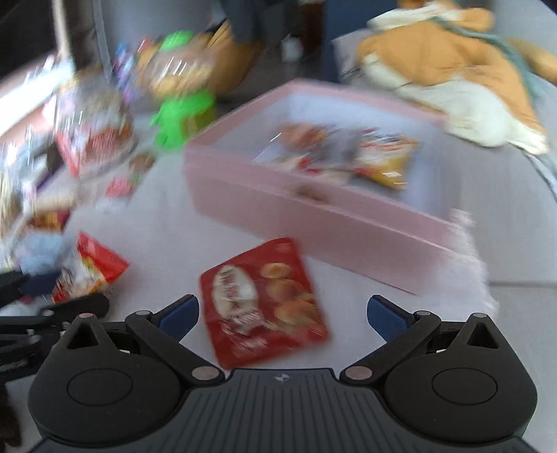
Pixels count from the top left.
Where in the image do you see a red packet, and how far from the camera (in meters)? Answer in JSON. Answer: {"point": [265, 303], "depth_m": 0.151}
